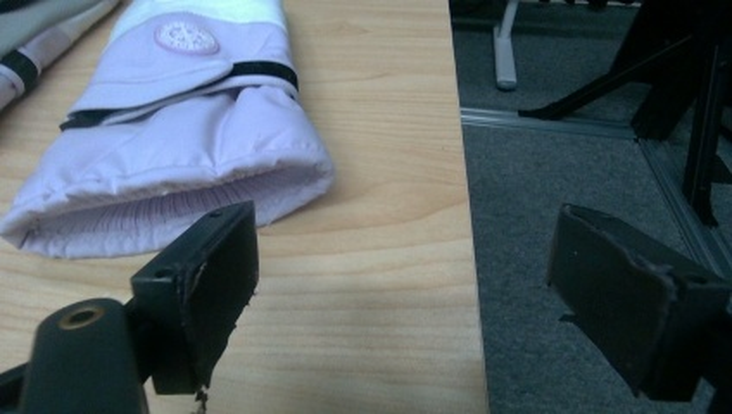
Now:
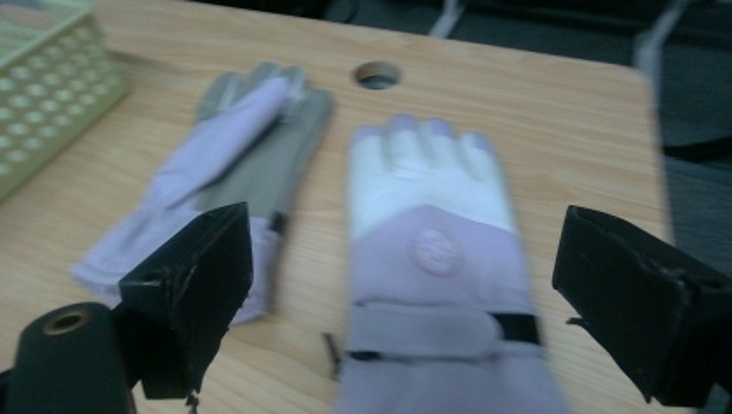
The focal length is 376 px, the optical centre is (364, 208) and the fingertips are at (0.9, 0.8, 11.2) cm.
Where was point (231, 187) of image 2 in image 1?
out of view
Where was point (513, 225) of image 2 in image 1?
[281, 21]
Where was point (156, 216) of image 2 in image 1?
out of view
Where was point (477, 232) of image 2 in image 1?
[241, 29]
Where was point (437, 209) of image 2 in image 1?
[197, 15]
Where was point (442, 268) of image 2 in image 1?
[191, 48]
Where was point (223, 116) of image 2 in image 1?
out of view
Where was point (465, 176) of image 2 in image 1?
out of view
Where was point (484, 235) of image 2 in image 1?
[248, 29]
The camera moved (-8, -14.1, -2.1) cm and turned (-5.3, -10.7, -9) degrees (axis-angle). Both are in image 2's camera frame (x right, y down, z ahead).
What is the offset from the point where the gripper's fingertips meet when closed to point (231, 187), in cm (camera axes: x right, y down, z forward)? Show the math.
Same point in image 1: out of view, so can't triangulate
Depth by eye ≈ 26.6 cm
Right of the camera = (x - centre x) × depth / focal length = (231 - 364) × 26.6 / 376 = -9.4 cm
Down from the camera = (y - centre y) × depth / focal length = (187 - 208) × 26.6 / 376 = -1.5 cm
Offset = (right, down, depth) - fingertips = (-9.4, -1.5, 26.6) - (0.9, 0.8, 11.2) = (-10.3, -2.3, 15.4) cm
Between the fingers? no
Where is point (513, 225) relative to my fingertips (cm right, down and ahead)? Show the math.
Same point in image 1: (281, 21)
Lens distortion: small
Without the rotation = (281, 21) rotated by (5.3, 10.7, 9) degrees = (384, -27)
Shift in y = -27 - 225 = -252 px
Pixels from centre = -27 - 208 = -235 px
Depth = (focal length × move down - pixels from centre × move ahead) / shift = (376 × (-14.1) - (-235) × (-2.1)) / (-252) = (-5301.6 - 493.5) / (-252) = -5795.1 / (-252) = 23.0 cm
Right of the camera = (x - centre x) × depth / focal length = (513 - 364) × 23.0 / 376 = 9.1 cm
Down from the camera = (y - centre y) × depth / focal length = (225 - 208) × 23.0 / 376 = 1.0 cm
Offset = (right, down, depth) - fingertips = (9.1, 1.0, 23.0) - (0.9, 0.8, 11.2) = (8.2, 0.2, 11.8) cm
Between the fingers? no
